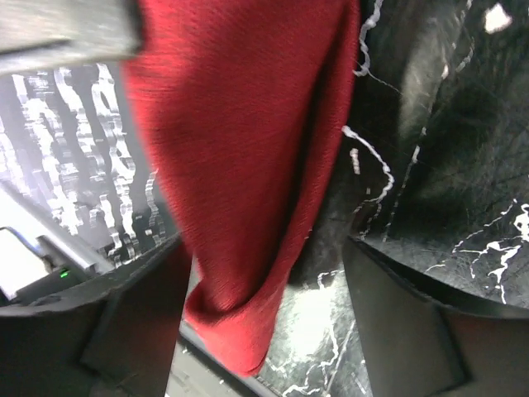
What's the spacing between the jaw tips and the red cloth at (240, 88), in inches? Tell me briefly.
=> 3.2 inches in a straight line.
